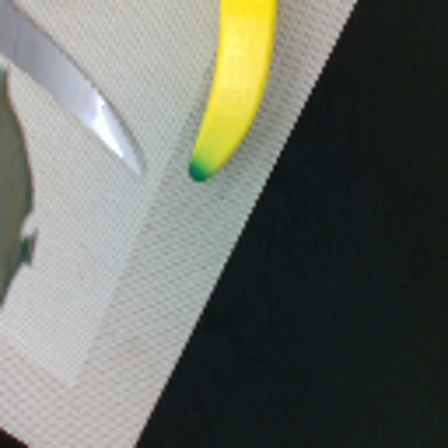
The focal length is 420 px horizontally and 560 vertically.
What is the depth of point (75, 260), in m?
0.23
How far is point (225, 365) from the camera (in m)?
0.24
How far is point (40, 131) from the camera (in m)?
0.21
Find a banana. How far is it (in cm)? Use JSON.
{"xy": [246, 26], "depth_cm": 17.4}
